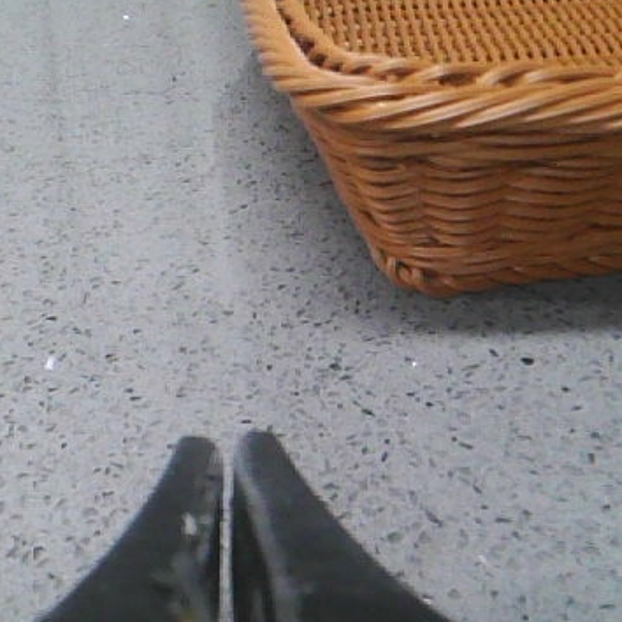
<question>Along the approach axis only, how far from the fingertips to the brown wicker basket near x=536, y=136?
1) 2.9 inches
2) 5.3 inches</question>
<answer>1</answer>
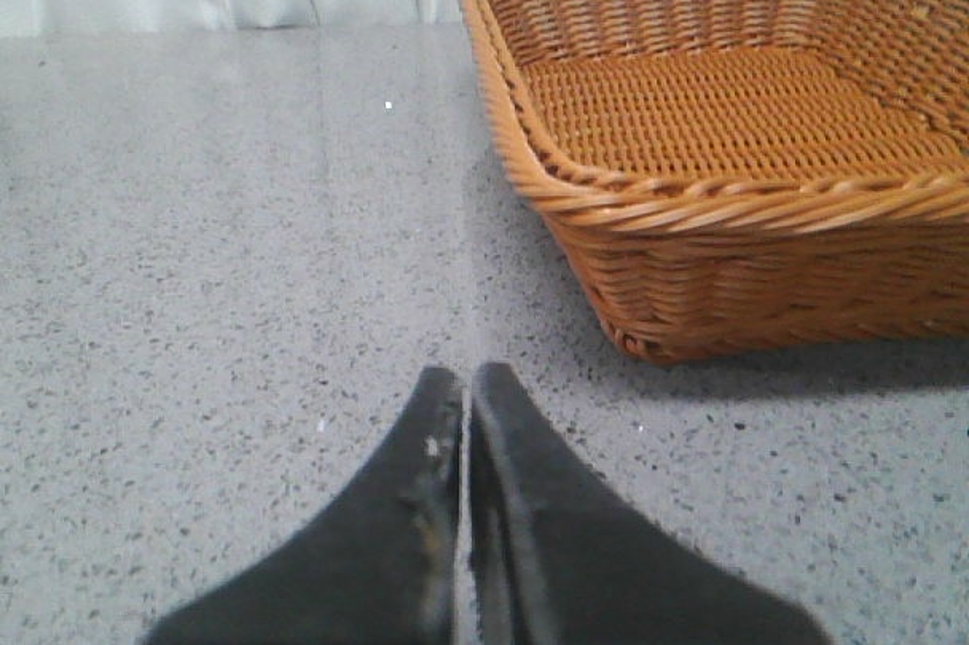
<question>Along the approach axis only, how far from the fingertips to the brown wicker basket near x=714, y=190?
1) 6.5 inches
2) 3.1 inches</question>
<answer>2</answer>
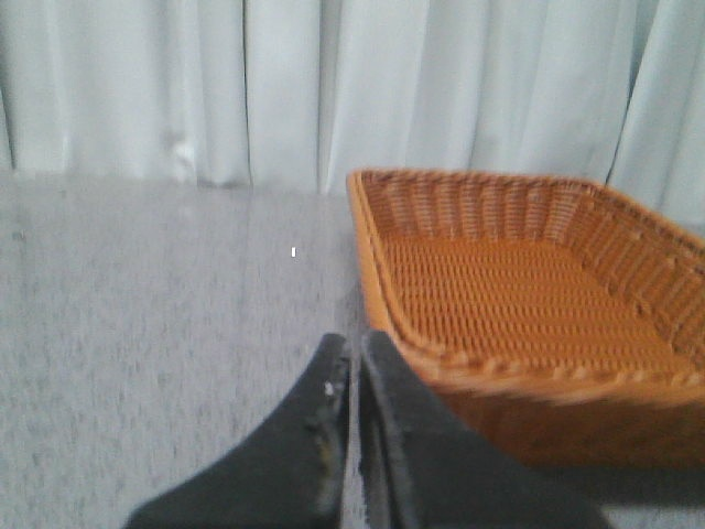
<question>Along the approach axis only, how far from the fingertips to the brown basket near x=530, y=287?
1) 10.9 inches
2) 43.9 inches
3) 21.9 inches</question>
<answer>1</answer>
